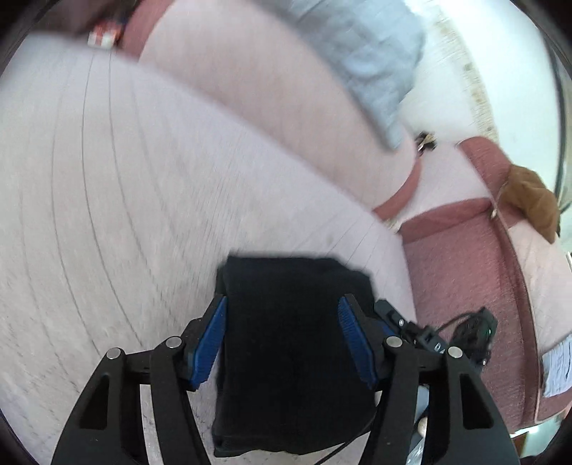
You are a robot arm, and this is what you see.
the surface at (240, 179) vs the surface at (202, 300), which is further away The surface at (240, 179) is more distant.
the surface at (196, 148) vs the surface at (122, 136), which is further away The surface at (196, 148) is more distant.
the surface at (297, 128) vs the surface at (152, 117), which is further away The surface at (297, 128) is more distant.
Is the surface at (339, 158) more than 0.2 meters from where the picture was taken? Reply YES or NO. YES
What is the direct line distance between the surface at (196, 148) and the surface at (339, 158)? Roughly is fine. About 0.30 meters.
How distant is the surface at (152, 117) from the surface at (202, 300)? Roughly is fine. Around 0.22 meters, point to point.
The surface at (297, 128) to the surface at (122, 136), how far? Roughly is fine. 0.30 meters or so.
